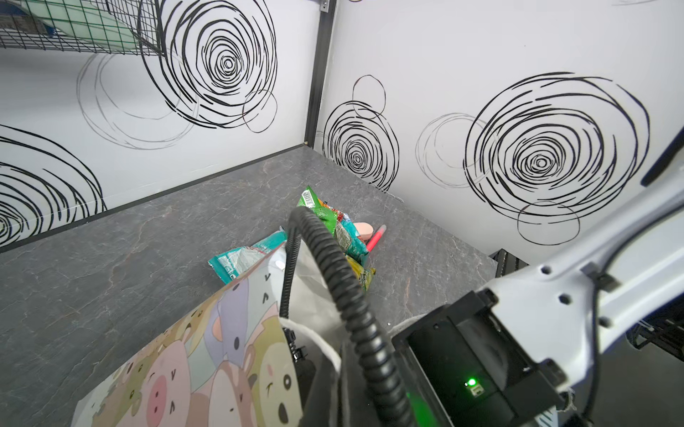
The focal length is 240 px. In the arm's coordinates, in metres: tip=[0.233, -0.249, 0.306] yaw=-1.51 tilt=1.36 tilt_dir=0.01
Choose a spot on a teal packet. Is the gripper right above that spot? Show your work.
Teal packet: at (231, 263)
Going straight down, the gripper lands at: (337, 355)
Error right in the image ≈ -0.126 m
Error up in the image ≈ 0.225 m
Image right, in the arm's axes = (cos(yaw), sin(yaw)) = (cos(-1.51), sin(-1.51)) = (0.061, -0.998)
Image up, in the arm's axes = (-sin(yaw), cos(yaw)) = (0.998, 0.061)
Move = error right · image right + error up · image up = -0.126 · (0.061, -0.998) + 0.225 · (0.998, 0.061) = (0.217, 0.139) m
Goal = tip + move = (0.233, -0.249) + (0.217, 0.139) = (0.450, -0.110) m
Length of the move = √(0.217² + 0.139²) = 0.258 m
Lined up (within 0.02 m)? 0.258 ≥ 0.02, so no
